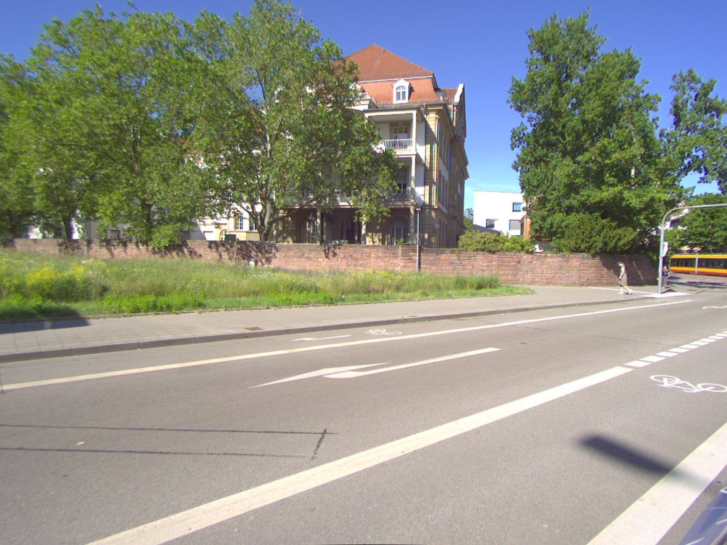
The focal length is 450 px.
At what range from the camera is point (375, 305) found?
1440cm

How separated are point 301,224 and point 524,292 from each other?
2910 centimetres

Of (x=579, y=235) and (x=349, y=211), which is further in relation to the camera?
(x=349, y=211)

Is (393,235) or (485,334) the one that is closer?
(485,334)

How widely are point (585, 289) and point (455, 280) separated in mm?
9308

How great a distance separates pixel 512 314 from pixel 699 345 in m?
5.83

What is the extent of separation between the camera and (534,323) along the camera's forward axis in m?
12.0

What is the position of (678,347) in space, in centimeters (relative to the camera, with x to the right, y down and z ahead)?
(606, 140, 857)

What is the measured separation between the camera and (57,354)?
24.2 ft

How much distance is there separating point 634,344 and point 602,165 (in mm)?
28280

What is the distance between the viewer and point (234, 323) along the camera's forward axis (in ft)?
33.4

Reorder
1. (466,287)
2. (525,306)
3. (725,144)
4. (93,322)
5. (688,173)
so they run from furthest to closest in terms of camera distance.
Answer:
1. (688,173)
2. (725,144)
3. (466,287)
4. (525,306)
5. (93,322)

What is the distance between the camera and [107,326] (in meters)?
9.26

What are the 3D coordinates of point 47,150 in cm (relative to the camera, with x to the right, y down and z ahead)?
(-2176, -810, 3153)

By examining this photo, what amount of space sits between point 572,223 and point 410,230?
14.8m

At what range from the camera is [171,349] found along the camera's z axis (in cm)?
800

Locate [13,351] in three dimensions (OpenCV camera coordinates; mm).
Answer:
(-5369, 1172, 7059)

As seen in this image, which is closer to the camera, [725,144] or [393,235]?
[725,144]

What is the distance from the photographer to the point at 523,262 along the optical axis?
30212 millimetres

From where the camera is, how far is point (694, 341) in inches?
368

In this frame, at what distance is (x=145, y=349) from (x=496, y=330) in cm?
757

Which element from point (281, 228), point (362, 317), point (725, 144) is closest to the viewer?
point (362, 317)

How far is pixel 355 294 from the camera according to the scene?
50.6ft
